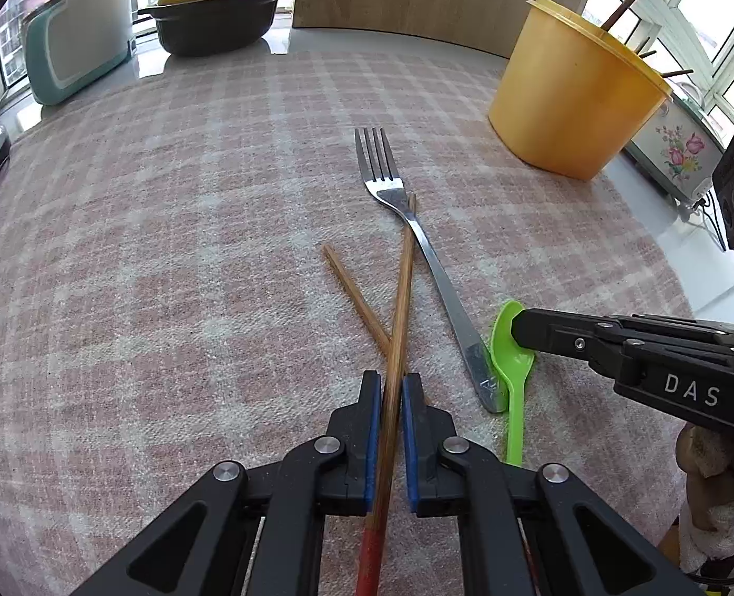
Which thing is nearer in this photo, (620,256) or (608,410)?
(608,410)

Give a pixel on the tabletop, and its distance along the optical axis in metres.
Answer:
(176,230), 0.151 metres

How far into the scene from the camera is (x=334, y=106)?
0.228 m

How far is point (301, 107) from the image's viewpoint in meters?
0.221

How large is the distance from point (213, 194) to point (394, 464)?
0.169 m

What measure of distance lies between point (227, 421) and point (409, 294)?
101mm

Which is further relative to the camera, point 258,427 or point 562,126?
point 562,126

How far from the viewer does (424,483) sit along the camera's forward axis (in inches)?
2.69

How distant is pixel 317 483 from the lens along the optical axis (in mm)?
67

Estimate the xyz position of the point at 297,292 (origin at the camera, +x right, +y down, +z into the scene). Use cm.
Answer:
(-3.2, -0.3, 14.8)

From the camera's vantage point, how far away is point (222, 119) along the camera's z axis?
0.657 ft

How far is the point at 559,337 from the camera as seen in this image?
124mm

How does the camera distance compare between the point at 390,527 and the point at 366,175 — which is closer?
the point at 390,527

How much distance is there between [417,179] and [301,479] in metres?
0.186

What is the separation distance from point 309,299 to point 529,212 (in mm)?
170

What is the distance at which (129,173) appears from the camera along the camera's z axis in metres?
0.163

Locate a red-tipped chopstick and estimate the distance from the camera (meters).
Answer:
[396,336], 0.140 meters

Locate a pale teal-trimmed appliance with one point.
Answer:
[77, 41]

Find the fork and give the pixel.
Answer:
[447, 290]

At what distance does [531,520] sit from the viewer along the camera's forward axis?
0.193 ft

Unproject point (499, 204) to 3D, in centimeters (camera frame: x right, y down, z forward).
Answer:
(9.2, -6.6, 20.6)
